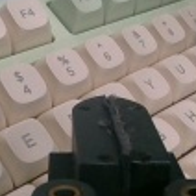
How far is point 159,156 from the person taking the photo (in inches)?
3.12

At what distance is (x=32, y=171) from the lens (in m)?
0.119

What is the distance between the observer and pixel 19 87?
0.131 metres

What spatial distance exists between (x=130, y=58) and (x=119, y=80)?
1.3 cm

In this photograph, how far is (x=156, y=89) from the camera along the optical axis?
0.156 metres

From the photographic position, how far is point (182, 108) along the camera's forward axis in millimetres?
155

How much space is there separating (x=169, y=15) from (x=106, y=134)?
11.1 centimetres

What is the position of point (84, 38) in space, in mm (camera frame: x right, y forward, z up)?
(-6, 168, 25)

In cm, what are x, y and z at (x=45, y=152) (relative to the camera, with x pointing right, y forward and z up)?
(-1.6, 12.2, -1.7)

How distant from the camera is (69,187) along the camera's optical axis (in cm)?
7.2

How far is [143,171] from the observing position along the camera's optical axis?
0.253 ft

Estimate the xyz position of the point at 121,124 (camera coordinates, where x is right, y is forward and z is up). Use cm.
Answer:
(0.5, 8.8, -0.6)

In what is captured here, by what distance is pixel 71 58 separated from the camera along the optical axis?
147mm

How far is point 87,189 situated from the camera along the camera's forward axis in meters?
0.072
